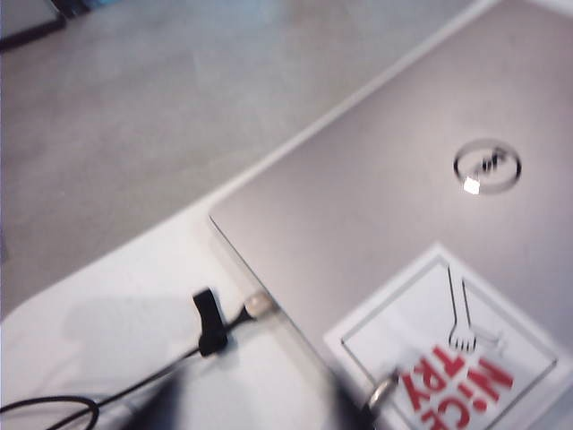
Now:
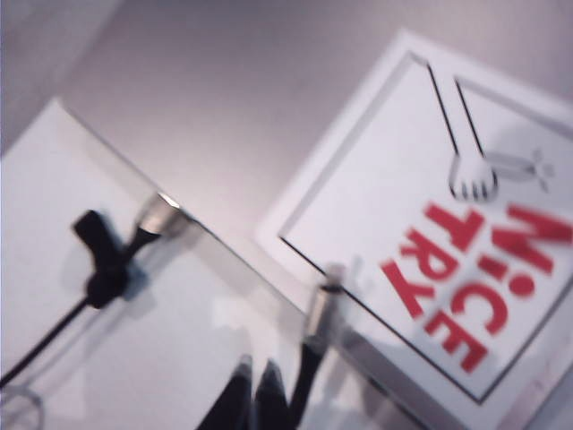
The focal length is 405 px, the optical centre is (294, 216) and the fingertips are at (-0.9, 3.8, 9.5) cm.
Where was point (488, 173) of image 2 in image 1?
[471, 337]
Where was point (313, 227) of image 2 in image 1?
[363, 341]
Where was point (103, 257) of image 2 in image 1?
[210, 323]
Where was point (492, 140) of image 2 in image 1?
[477, 319]
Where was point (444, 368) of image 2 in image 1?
out of view
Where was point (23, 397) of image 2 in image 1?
[125, 406]
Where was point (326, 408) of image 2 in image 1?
out of view
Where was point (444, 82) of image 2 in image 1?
[455, 279]
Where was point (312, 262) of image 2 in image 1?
[359, 362]
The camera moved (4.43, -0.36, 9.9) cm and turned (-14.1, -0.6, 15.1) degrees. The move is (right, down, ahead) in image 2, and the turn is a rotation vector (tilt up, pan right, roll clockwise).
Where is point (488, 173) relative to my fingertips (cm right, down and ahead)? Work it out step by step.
Match in image 1: (471, 337)
Lens distortion: small, but the shift is too small to rely on once the turn is undone
Estimated depth ≈ 12.3 cm
Right of the camera = (x - centre x) × depth / focal length = (488 - 294) × 12.3 / 405 = 5.9 cm
Down from the camera = (y - centre y) × depth / focal length = (173 - 216) × 12.3 / 405 = -1.3 cm
From the fingertips = (right, down, depth) - fingertips = (5.9, -1.3, 12.3) - (-0.9, 3.8, 9.5) = (6.8, -5.1, 2.8) cm
Between the fingers? no
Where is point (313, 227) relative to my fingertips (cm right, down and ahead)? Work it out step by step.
Match in image 1: (363, 341)
Lens distortion: small
Without the rotation = (363, 341) rotated by (14.1, 0.6, -15.1) degrees = (381, 217)
Shift in x = 381 - 313 = 68 px
Pixels from centre = 381 - 294 = 87 px
Depth = (focal length × move right - pixels from centre × move ahead) / shift = (405 × 4.43 - 87 × 9.9) / 68 = (1794.15 - 861.3) / 68 = 932.85 / 68 = 13.7 cm
Right of the camera = (x - centre x) × depth / focal length = (313 - 294) × 13.7 / 405 = 0.6 cm
Down from the camera = (y - centre y) × depth / focal length = (227 - 216) × 13.7 / 405 = 0.4 cm
From the fingertips = (right, down, depth) - fingertips = (0.6, 0.4, 13.7) - (-0.9, 3.8, 9.5) = (1.5, -3.4, 4.2) cm
Between the fingers? no
